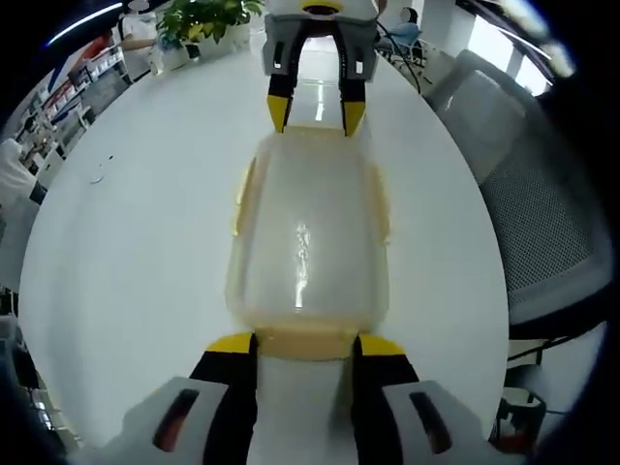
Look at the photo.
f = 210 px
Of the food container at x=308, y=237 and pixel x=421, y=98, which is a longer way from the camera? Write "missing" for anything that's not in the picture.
I think pixel x=421, y=98.
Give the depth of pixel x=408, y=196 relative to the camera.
The depth is 17.8 cm.
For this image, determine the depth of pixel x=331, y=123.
Approximately 22.3 cm.
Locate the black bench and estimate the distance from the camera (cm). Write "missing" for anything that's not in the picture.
missing
